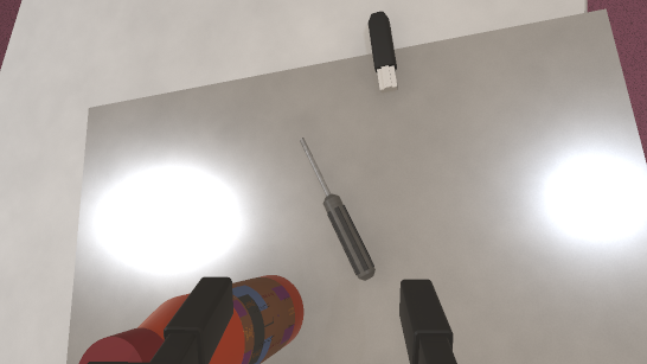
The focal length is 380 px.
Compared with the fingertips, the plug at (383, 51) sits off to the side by 0.03 m to the right.
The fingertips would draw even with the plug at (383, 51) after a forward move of 0.14 m.
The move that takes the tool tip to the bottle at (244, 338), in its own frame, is 0.04 m to the left, 0.04 m down and 0.04 m forward.
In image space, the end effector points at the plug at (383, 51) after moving up.
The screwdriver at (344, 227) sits 0.11 m from the gripper's fingertips.
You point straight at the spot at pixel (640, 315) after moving 0.16 m to the right and 0.05 m down.
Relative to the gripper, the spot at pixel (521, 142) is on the right.
